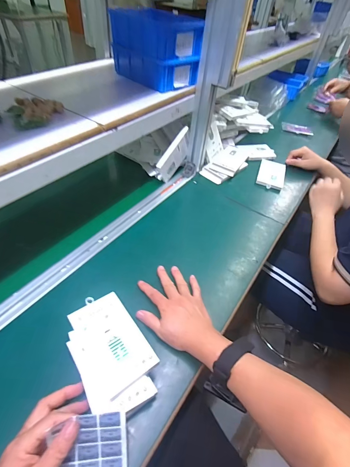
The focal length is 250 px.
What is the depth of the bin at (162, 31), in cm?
57.1
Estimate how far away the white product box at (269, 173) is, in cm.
79.5
